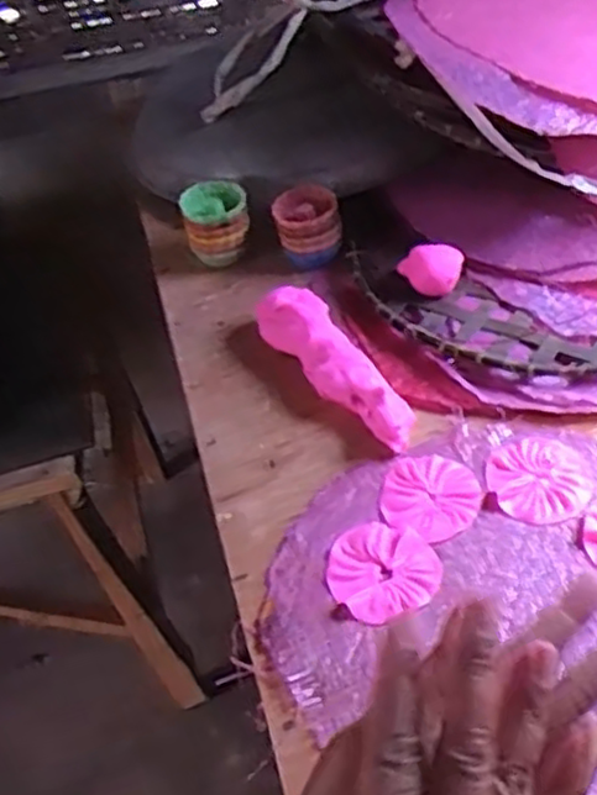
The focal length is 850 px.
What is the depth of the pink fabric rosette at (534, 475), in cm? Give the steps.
Edges: (485, 482), (595, 482)
Actual size ≈ 8.5 cm
Apparent size = 595 − 485 = 110 px
Depth = focal length × actual size ÷ apparent size = 850 × 8.5 ÷ 110 = 65.7 cm
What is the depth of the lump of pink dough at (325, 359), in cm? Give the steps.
Edges: (266, 294), (409, 438)
Actual size ≈ 17.5 cm
Apparent size = √((409 − 266)² + (438 − 294)²) = 203 px
Depth = focal length × actual size ÷ apparent size = 850 × 17.5 ÷ 203 = 73.3 cm
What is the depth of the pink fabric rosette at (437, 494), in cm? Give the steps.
Edges: (379, 500), (482, 499)
Actual size ≈ 7.9 cm
Apparent size = √((482 − 379)² + (500 − 499)²) = 103 px
Depth = focal length × actual size ÷ apparent size = 850 × 7.9 ÷ 103 = 65.2 cm
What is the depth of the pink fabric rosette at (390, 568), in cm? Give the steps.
Edges: (325, 574), (442, 574)
Actual size ≈ 8.5 cm
Apparent size = 442 − 325 = 117 px
Depth = focal length × actual size ÷ apparent size = 850 × 8.5 ÷ 117 = 61.8 cm
